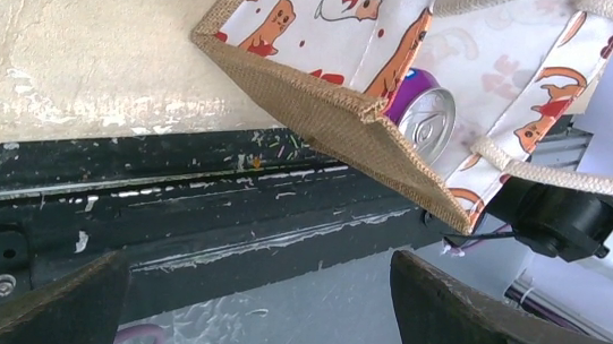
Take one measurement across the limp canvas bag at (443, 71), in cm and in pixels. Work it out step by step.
True size ≈ 22.9 cm
Endpoints: (226, 71), (598, 71)
Size in pixels = 598 − 226 = 372 px
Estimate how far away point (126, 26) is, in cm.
24.6
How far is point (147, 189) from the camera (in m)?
0.299
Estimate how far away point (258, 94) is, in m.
0.281
